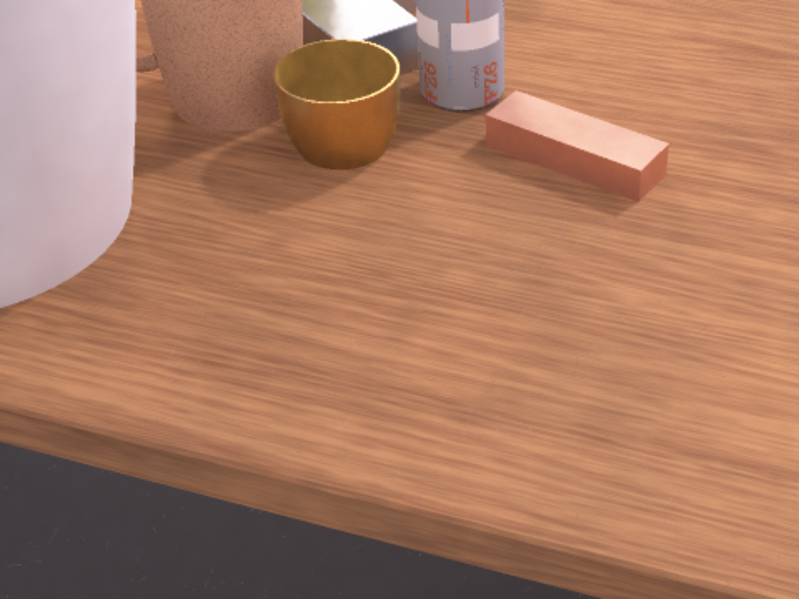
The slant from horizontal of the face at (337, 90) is 77 degrees.
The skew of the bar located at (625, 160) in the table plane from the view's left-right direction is 37 degrees.
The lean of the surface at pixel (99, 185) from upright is 11 degrees.
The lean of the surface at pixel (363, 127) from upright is 5 degrees.
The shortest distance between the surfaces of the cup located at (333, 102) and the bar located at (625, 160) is 0.051 m.
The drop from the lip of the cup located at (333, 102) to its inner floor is 0.048 m.
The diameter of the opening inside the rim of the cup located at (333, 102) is 0.069 m.
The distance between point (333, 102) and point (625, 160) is 0.166 m.
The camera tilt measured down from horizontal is 40 degrees.
